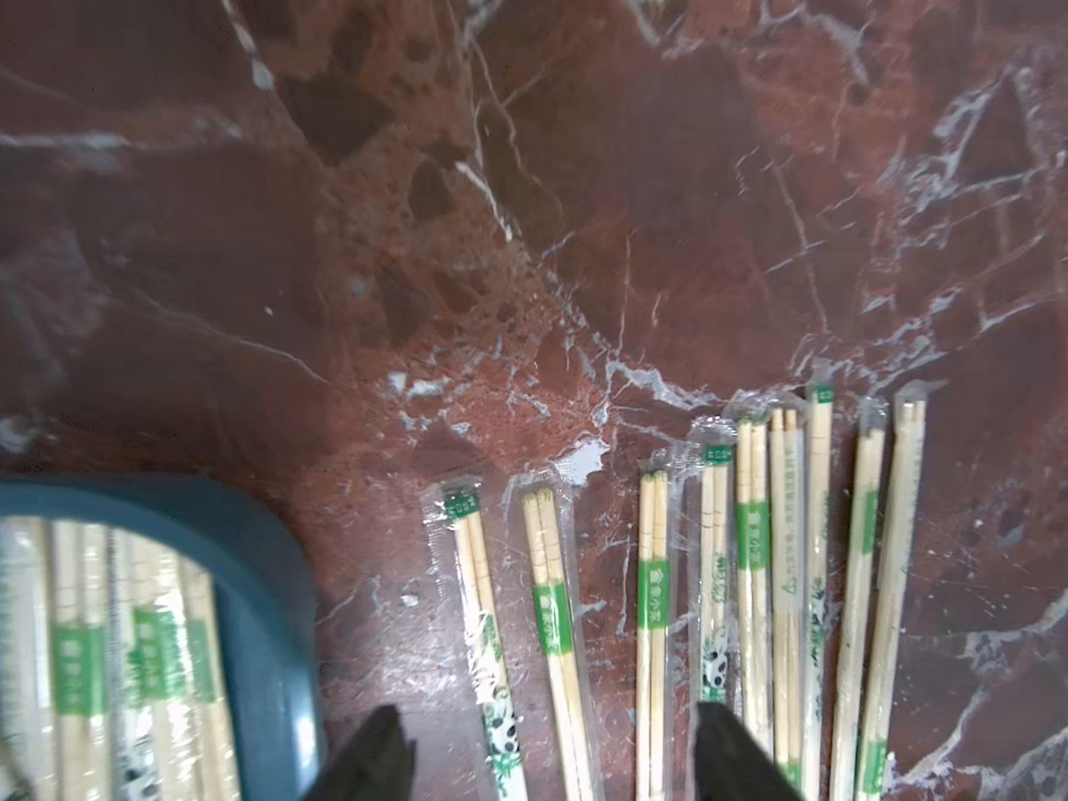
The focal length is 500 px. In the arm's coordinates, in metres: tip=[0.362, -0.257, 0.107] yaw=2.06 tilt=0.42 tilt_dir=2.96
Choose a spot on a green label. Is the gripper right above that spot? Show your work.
Green label: at (555, 614)
Going straight down, the gripper lands at: (483, 560)
Error right in the picture ~ 0.026 m
Error up in the picture ~ -0.021 m
Picture right, in the arm's axes = (cos(yaw), sin(yaw)) = (cos(2.06), sin(2.06)) = (-0.470, 0.883)
Picture up, in the arm's axes = (-sin(yaw), cos(yaw)) = (-0.883, -0.470)
Move = error right * picture right + error up * picture up = 0.026 * (-0.470, 0.883) + (-0.021) * (-0.883, -0.470) = (0.006, 0.033) m
New position = tip + move = (0.362, -0.257) + (0.006, 0.033) = (0.368, -0.224) m
Length of the move = sqrt(0.006**2 + 0.033**2) = 0.034 m
Lined up (within 0.02 m)? 0.034 >= 0.02, so no
